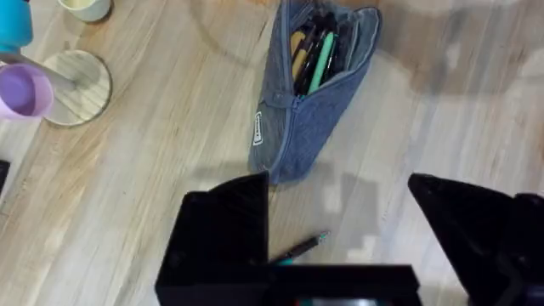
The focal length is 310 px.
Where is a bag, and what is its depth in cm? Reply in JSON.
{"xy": [295, 121], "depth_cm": 32.1}
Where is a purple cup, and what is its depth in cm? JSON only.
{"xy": [27, 99], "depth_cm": 33.2}
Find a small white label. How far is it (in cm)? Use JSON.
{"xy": [257, 133], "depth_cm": 35.6}
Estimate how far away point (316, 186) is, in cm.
39.2
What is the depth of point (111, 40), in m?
0.42
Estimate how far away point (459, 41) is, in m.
0.41
